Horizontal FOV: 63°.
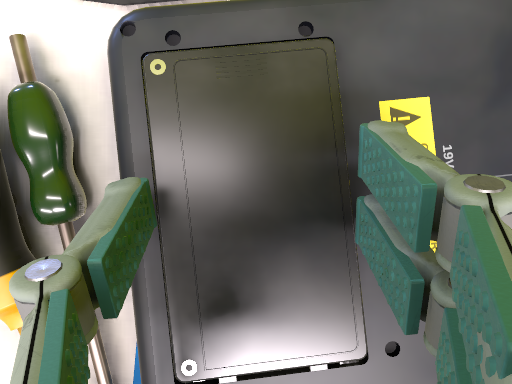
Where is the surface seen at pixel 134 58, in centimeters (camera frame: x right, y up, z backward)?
(-4.8, 5.2, -16.5)

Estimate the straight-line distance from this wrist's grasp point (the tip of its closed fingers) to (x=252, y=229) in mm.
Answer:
34

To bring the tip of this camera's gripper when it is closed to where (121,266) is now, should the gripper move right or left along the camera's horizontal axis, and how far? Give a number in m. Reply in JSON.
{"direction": "left", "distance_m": 0.035}

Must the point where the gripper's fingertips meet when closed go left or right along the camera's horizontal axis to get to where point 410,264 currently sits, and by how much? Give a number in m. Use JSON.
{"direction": "right", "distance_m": 0.040}

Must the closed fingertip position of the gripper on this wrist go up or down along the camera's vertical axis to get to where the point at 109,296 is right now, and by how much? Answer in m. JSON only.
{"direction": "down", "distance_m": 0.018}

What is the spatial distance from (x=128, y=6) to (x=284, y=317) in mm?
147

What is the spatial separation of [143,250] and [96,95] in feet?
0.287

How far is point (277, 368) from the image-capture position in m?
0.163

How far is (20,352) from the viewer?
0.079 meters

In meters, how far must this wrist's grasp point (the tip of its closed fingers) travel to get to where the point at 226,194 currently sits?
0.035

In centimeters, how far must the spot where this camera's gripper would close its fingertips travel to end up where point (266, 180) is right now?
3.6

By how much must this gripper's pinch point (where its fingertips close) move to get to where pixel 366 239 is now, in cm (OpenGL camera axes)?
(3.6, -0.8, -0.6)

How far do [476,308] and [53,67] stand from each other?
0.182 meters

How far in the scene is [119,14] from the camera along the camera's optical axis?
183mm

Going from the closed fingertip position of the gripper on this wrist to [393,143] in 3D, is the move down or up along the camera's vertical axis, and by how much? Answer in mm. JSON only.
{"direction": "up", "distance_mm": 20}

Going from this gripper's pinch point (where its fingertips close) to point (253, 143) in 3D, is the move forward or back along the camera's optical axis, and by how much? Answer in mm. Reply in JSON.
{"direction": "forward", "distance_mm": 34}

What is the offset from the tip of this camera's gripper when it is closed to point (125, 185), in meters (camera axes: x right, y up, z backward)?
(-0.041, 0.009, -0.001)

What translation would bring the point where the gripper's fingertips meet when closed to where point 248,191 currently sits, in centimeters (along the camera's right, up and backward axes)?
(-0.3, 0.7, -3.3)

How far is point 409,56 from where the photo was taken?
6.73 inches

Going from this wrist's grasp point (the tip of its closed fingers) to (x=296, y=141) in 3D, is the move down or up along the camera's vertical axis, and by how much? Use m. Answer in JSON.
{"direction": "up", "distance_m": 0.027}
